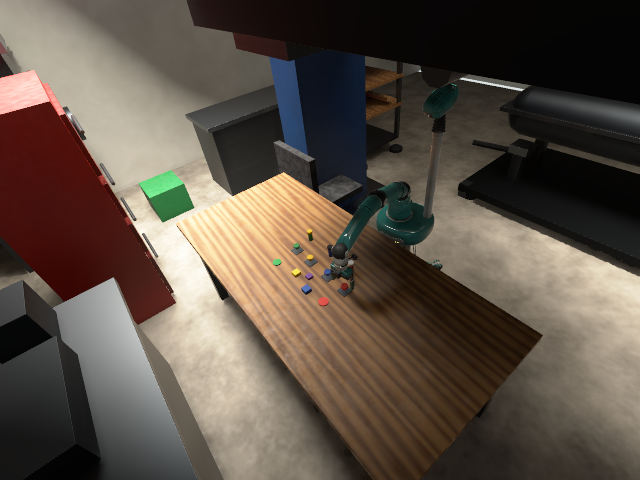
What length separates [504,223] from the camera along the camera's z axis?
3.265 metres

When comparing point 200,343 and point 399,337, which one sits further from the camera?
point 200,343

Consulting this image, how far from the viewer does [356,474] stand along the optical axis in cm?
186.2

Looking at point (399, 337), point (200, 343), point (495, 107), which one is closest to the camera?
point (399, 337)

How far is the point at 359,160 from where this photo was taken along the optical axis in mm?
3348

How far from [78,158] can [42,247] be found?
2.040 feet

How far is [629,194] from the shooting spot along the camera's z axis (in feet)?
10.324

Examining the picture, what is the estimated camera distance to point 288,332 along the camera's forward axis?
5.340 feet

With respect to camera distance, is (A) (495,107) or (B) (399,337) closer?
(B) (399,337)

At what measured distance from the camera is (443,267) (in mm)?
2926

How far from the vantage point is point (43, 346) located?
4.631 feet

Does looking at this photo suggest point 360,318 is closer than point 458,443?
Yes

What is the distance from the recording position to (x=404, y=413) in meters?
1.298

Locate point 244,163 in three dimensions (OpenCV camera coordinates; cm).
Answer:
(-90.8, -92.0, 401.3)

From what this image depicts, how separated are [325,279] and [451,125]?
4160mm

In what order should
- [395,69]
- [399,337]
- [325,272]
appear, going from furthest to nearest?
1. [395,69]
2. [325,272]
3. [399,337]

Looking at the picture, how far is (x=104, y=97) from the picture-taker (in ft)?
13.004

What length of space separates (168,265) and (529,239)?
345.4cm

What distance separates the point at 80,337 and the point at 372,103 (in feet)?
12.655

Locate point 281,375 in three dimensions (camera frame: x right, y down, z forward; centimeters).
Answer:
(-27.0, 95.0, 234.1)

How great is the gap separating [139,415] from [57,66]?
4.005 metres

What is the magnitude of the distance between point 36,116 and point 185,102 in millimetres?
3024

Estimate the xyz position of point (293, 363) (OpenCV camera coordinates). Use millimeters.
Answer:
(-119, 556, 1503)
